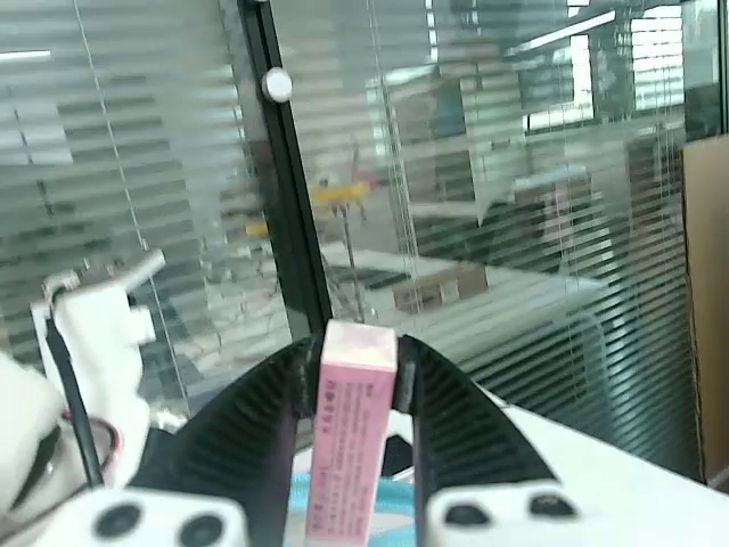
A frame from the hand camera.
the point at 294,80 depth: 23.1 in.
the point at 33,92 vs the point at 517,326 closest: The point at 33,92.
the point at 253,67 or the point at 656,284 in front: The point at 253,67.
depth of the point at 688,192: 36.8 in.
spatial distance the point at 656,284 to the point at 294,80: 29.7 in.
the point at 688,192 / the point at 33,92 distance: 39.3 in.
the point at 218,250 depth from viewpoint: 23.3 in.
